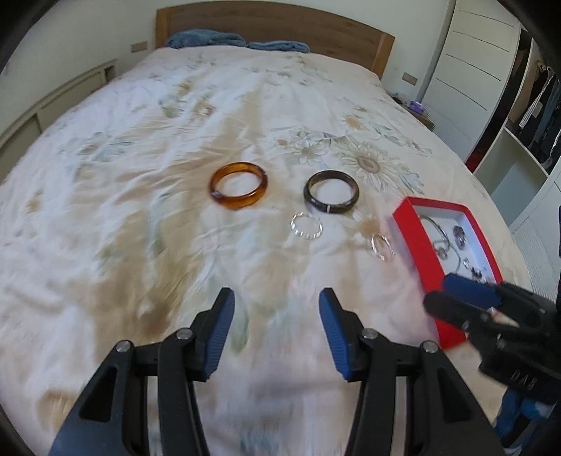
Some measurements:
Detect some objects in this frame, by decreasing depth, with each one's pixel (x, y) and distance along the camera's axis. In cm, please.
- purple tissue pack: [416, 106]; 131.1 cm
- dark brown bangle: [322, 175]; 30.1 cm
- silver bracelet: [442, 252]; 26.1 cm
- dark brown bangle: [234, 202]; 25.0 cm
- red jewelry box: [418, 235]; 22.7 cm

